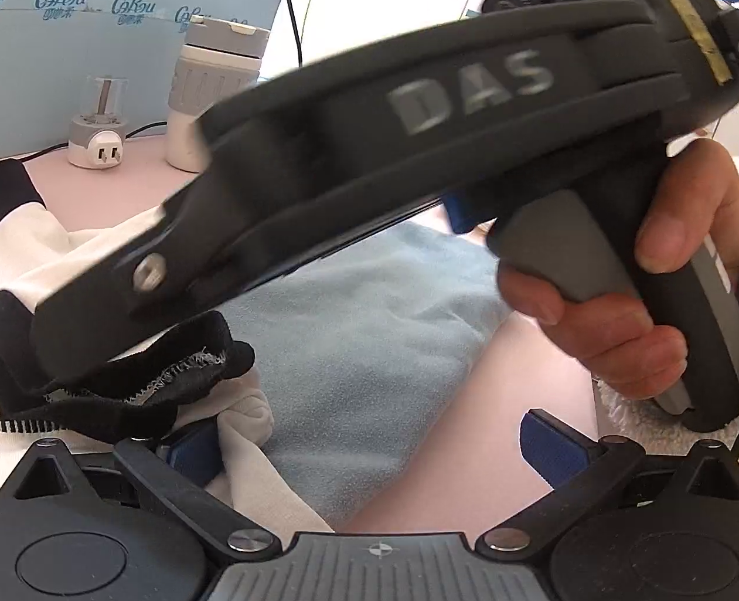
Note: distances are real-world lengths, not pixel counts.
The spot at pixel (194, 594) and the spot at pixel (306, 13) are 2237 mm apart.
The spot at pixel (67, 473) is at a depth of 69 mm.
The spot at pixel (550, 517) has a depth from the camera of 64 mm.
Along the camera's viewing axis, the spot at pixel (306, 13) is 1758 mm out.
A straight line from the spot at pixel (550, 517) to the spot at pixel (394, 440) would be 112 mm long.
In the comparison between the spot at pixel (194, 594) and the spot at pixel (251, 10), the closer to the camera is the spot at pixel (194, 594).
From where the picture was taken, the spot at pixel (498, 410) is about 221 mm away.
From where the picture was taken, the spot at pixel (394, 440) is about 172 mm away.
